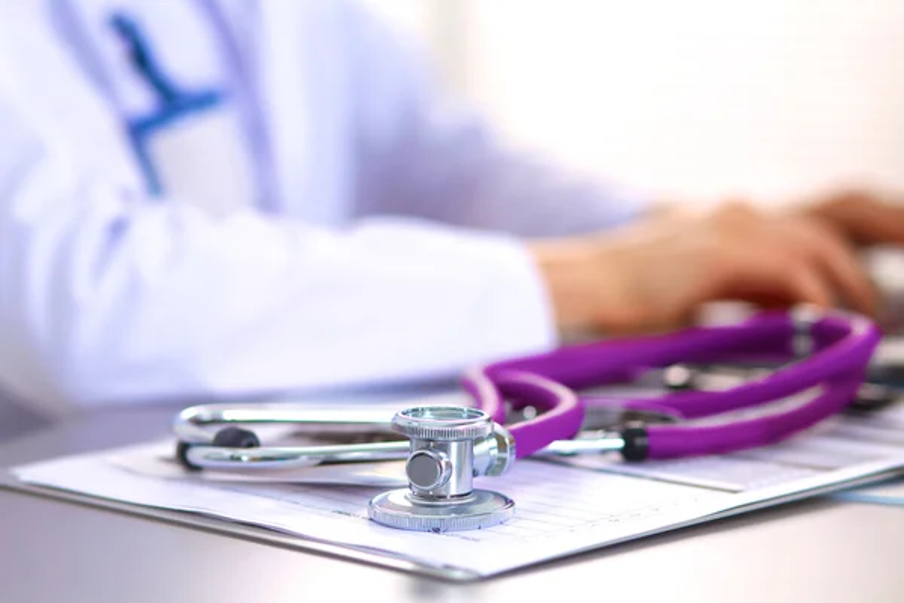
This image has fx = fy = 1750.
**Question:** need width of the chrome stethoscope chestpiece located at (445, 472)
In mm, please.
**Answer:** Approx. 45 mm

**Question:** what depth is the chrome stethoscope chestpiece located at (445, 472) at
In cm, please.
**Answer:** Approx. 54.5 cm

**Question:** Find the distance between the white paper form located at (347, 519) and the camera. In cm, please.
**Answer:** Approx. 55.7 cm

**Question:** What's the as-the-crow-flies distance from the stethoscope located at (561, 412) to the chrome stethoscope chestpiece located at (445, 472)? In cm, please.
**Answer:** Approx. 7.1 cm

